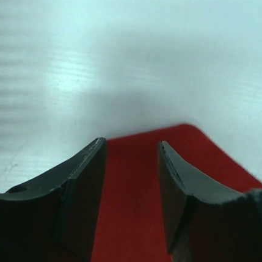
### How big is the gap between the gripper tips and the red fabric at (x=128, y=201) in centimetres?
7

